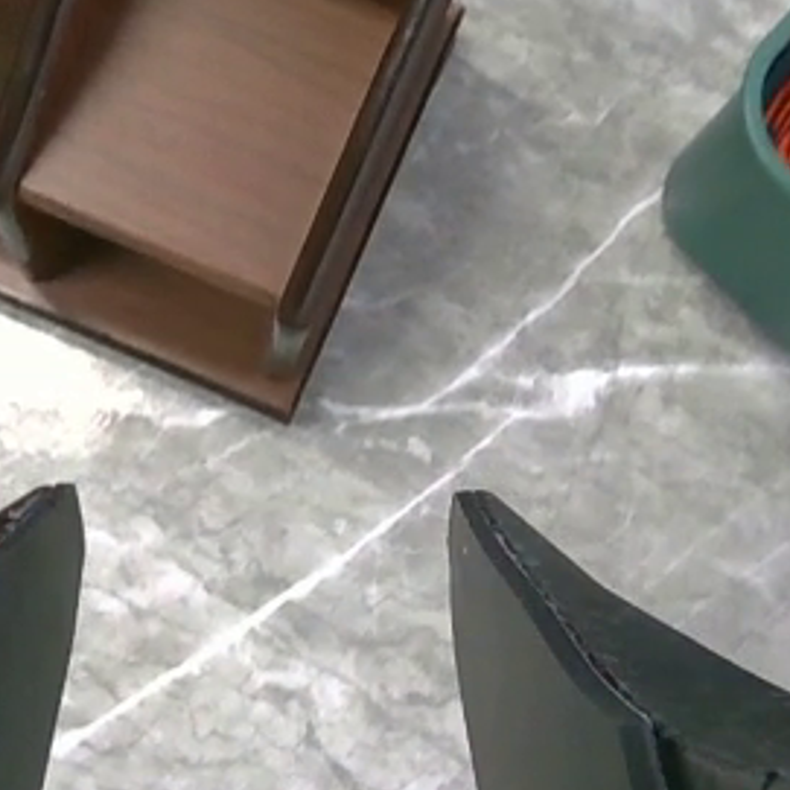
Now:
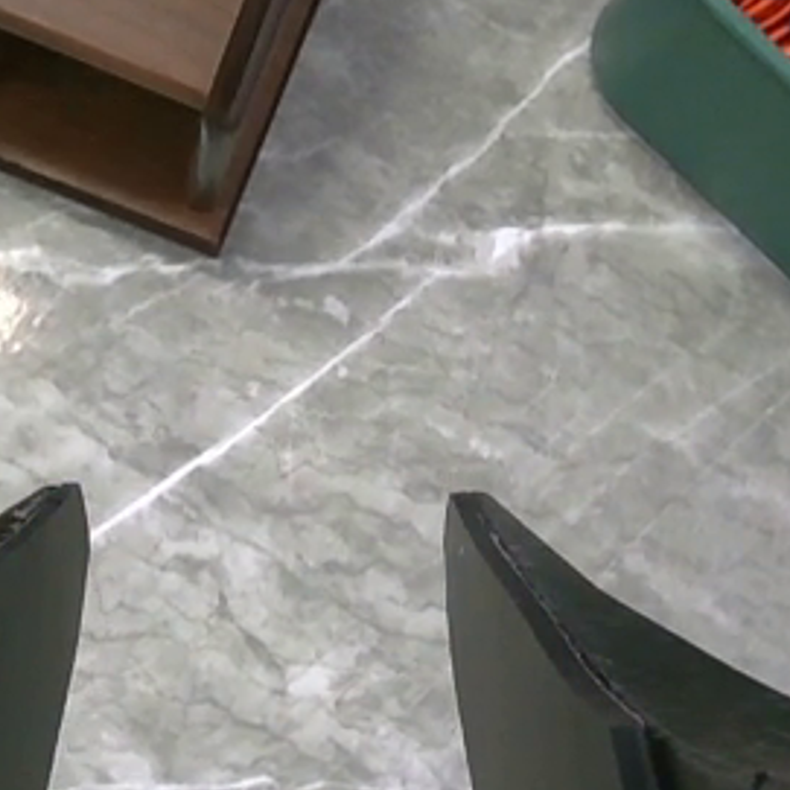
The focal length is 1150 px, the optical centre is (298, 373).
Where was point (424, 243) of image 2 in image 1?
[503, 386]
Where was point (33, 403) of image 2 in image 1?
[134, 539]
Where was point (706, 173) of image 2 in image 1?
[777, 319]
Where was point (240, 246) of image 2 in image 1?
[326, 390]
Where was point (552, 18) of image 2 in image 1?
[625, 170]
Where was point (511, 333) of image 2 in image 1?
[588, 472]
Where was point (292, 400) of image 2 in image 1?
[378, 537]
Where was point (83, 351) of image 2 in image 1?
[181, 489]
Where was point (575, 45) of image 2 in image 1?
[648, 194]
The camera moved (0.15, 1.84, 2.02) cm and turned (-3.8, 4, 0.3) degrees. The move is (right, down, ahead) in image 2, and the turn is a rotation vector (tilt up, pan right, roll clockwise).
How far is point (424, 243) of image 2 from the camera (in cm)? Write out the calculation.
Match in image 1: (503, 386)
Lens distortion: small
Corrected for the turn = (503, 386) rotated by (3.8, -4, -0.3) degrees = (421, 309)
Disparity in y = 309 - 243 = 66 px
Pixels from centre = 309 - 373 = -64 px
Depth = (focal length * move down - pixels from centre * move ahead) / disparity = (1150 * 1.84 - (-64) * 2.02) / 66 = (2116 - (-129.28)) / 66 = 2245.28 / 66 = 34.0 cm
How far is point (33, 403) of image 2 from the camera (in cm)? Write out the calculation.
Match in image 1: (134, 539)
Lens distortion: small
Corrected for the turn = (134, 539) rotated by (3.8, -4, -0.3) degrees = (53, 464)
Disparity in y = 464 - 403 = 61 px
Pixels from centre = 464 - 373 = 91 px
Depth = (focal length * move down - pixels from centre * move ahead) / disparity = (1150 * 1.84 - 91 * 2.02) / 61 = (2116 - 183.82) / 61 = 1932.18 / 61 = 31.7 cm
